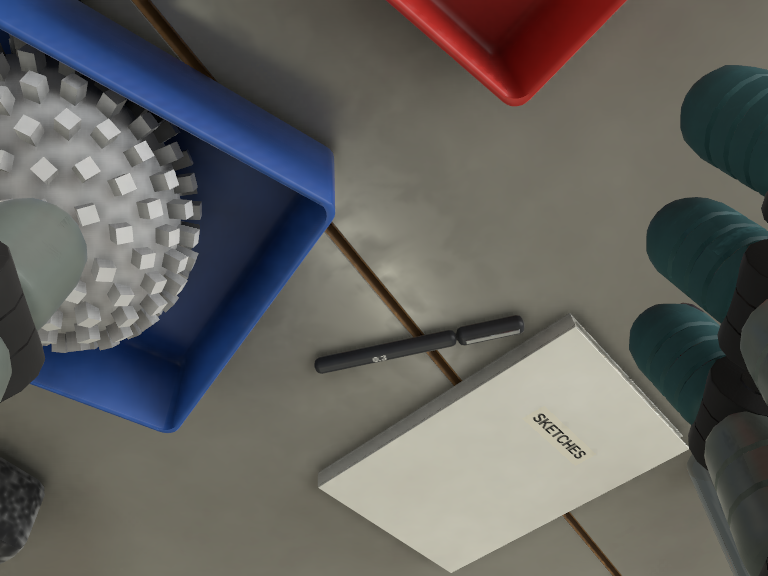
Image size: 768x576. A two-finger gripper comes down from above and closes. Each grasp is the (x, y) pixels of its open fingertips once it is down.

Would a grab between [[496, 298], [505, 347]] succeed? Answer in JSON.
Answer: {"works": false, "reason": "off_balance"}

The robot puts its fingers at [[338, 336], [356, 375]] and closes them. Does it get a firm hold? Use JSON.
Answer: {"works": false, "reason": "off_balance"}

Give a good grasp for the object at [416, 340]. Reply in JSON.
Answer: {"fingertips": [[413, 322], [422, 358]]}

